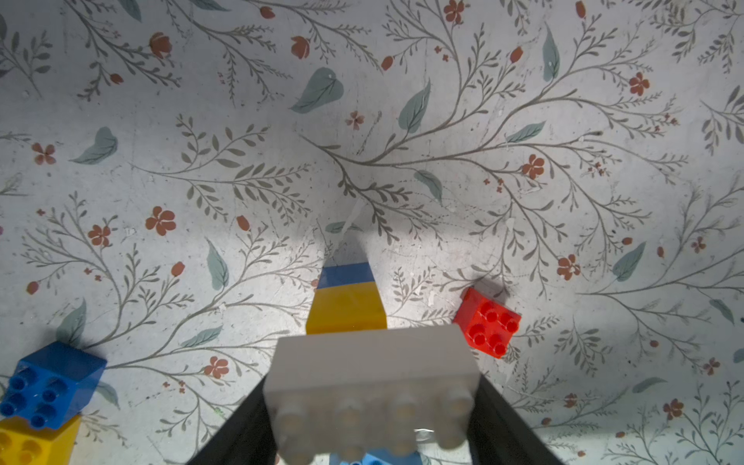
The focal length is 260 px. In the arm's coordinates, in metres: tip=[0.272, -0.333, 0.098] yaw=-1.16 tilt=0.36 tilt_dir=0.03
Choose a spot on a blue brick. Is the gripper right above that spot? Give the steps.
Blue brick: pixel (347, 270)
Spot straight below the gripper: (371, 380)
Offset right in the image: about -0.005 m
Offset up in the image: about 0.019 m
Image right, in the arm's axes = (cos(yaw), sin(yaw)) = (cos(-1.16), sin(-1.16)) = (0.399, -0.917)
Image up, in the arm's axes = (-sin(yaw), cos(yaw)) = (0.917, 0.399)
Move = offset right * image right + offset up * image up = -0.005 * (0.399, -0.917) + 0.019 * (0.917, 0.399) = (0.015, 0.012) m
Goal = tip + move = (0.272, -0.333) + (0.015, 0.012) = (0.287, -0.321) m
Distance to move = sqrt(0.015^2 + 0.012^2) = 0.019 m
Lined up (within 0.02 m)? 0.019 < 0.02, so yes
